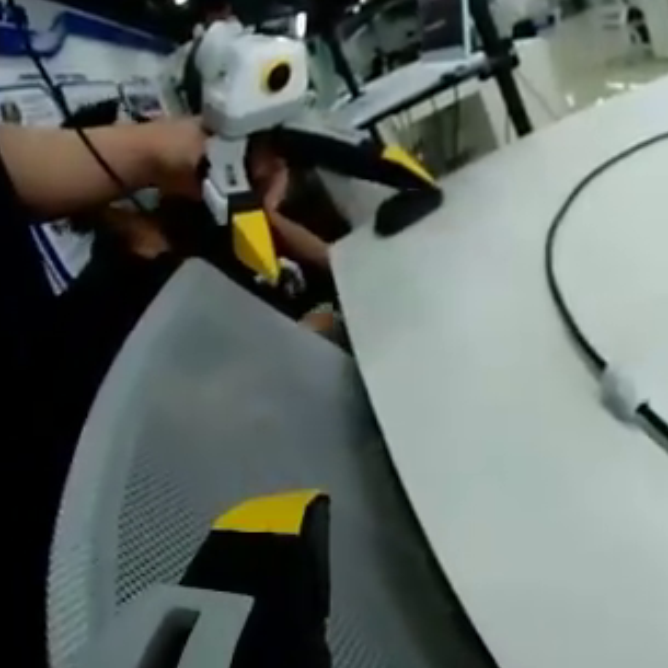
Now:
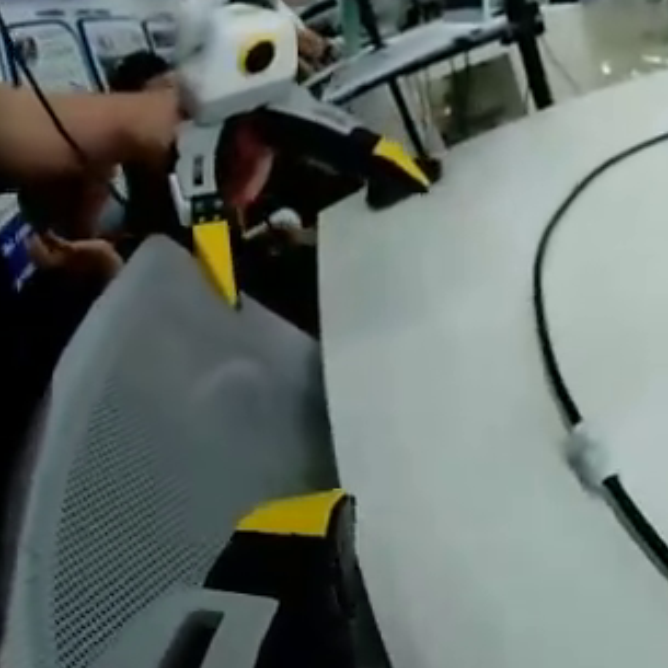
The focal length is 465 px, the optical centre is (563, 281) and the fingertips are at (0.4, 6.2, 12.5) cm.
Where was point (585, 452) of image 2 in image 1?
[616, 388]
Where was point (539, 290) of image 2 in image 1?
[553, 279]
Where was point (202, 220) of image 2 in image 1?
[240, 212]
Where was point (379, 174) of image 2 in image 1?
[390, 180]
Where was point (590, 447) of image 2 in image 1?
[619, 383]
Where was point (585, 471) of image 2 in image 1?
[618, 405]
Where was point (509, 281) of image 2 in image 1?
[522, 276]
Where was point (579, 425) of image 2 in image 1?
[606, 370]
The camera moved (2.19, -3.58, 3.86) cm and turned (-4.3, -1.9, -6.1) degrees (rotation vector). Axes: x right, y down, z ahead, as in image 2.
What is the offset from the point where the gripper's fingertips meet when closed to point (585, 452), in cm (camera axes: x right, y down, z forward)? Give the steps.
In image 1: (616, 388)
Lens distortion: small
Corrected for the turn = (616, 388) rotated by (4.3, 1.9, 6.1) degrees = (621, 358)
Disparity in y = 358 - 452 = -94 px
Pixels from centre = 358 - 281 = 77 px
Depth = (focal length · move down - pixels from centre · move ahead) / disparity = (465 · (-3.58) - 77 · 3.86) / (-94) = (-1664.7 - 297.22) / (-94) = -1961.92 / (-94) = 20.9 cm
Right of the camera ≈ 1.0 cm
Down from the camera ≈ 8.1 cm
From the fingertips = (right, down, depth) - fingertips = (1.0, 8.1, 20.9) - (0.4, 6.2, 12.5) = (0.6, 1.9, 8.4) cm
If I closed now, would that point be between the fingertips? no
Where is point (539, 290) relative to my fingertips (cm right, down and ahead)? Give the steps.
In image 1: (553, 279)
Lens distortion: small
Corrected for the turn = (553, 279) rotated by (4.3, 1.9, 6.1) degrees = (571, 244)
Disparity in y = 244 - 290 = -46 px
Pixels from centre = 244 - 281 = -37 px
Depth = (focal length · move down - pixels from centre · move ahead) / disparity = (465 · (-3.58) - (-37) · 3.86) / (-46) = (-1664.7 - (-142.82)) / (-46) = -1521.88 / (-46) = 33.1 cm
Right of the camera = (x - centre x) · depth / focal length = (539 - 563) · 33.1 / 465 = -1.7 cm
Down from the camera = (y - centre y) · depth / focal length = (290 - 281) · 33.1 / 465 = 0.6 cm
From the fingertips = (right, down, depth) - fingertips = (-1.7, 0.6, 33.1) - (0.4, 6.2, 12.5) = (-2.1, -5.6, 20.6) cm
If I closed now, would that point be between the fingertips? no
